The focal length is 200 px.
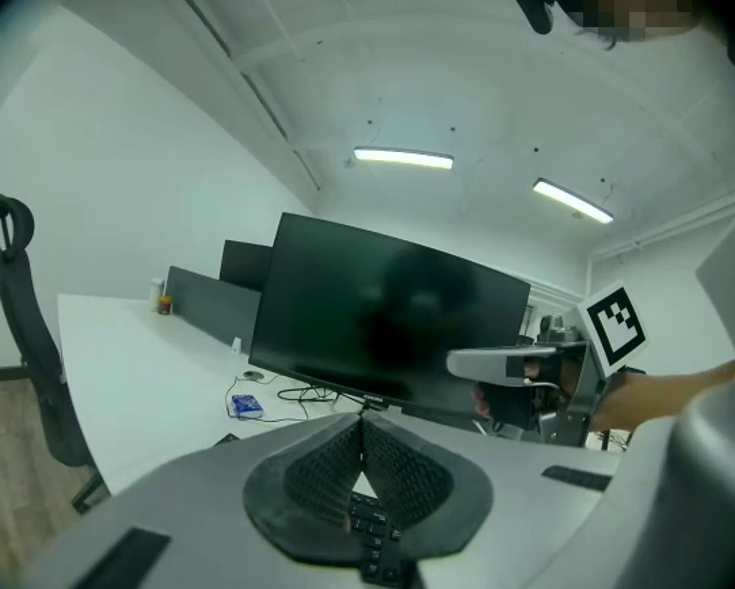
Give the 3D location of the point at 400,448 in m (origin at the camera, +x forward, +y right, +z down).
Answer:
(0.069, 0.014, 0.062)

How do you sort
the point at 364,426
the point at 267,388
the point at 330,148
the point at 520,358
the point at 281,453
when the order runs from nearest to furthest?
the point at 281,453, the point at 364,426, the point at 520,358, the point at 267,388, the point at 330,148

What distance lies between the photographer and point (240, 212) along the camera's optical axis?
2222 millimetres

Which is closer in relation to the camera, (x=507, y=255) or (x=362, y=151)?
(x=362, y=151)

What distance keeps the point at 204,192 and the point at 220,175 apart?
29.2 cm

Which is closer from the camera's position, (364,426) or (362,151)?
(364,426)

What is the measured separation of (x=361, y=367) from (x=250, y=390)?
0.338 meters

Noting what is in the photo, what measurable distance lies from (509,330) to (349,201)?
3.946m

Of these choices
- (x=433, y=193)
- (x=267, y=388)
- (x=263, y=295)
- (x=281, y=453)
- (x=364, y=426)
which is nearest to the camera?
(x=281, y=453)

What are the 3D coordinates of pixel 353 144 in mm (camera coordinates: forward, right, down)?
(2838, -196, -2335)

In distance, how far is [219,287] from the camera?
2.542 feet

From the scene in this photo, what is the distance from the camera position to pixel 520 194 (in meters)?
2.721

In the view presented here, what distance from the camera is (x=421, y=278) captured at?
0.433 metres

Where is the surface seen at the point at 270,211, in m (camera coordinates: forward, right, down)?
(2.767, -1.412, -1.257)

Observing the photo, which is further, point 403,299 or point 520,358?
point 403,299

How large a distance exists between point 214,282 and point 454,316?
94.5 centimetres

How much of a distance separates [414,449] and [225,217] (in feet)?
8.941

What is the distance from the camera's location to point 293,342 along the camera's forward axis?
0.428 m

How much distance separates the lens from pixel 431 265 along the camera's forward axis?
0.434 m

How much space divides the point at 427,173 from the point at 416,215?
2.415 ft

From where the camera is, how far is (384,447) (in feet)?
0.256

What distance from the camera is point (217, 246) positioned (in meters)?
1.978

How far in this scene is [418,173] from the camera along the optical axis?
3164 mm
